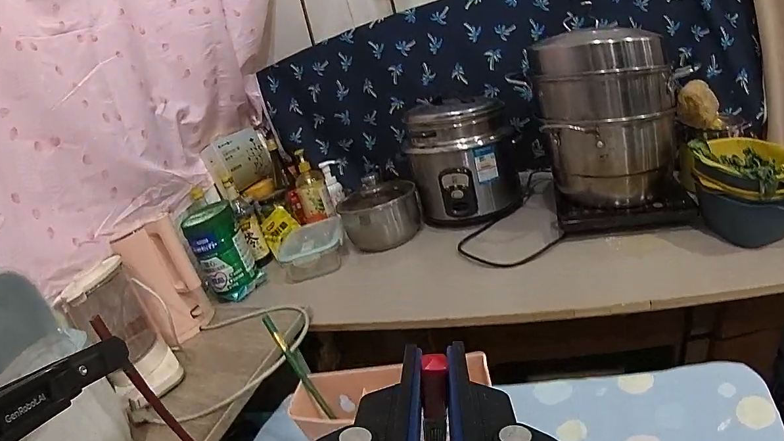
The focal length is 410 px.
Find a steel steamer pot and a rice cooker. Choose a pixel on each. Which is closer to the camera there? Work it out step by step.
Steel steamer pot: at (602, 84), depth: about 58.9 cm
Rice cooker: at (460, 143), depth: about 80.5 cm
Compare the depths: 58.9 < 80.5
Answer: steel steamer pot
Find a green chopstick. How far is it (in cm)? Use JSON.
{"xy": [296, 363], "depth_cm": 38.1}
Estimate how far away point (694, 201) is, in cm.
67.1
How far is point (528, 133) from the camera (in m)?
1.031
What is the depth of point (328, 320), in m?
0.689
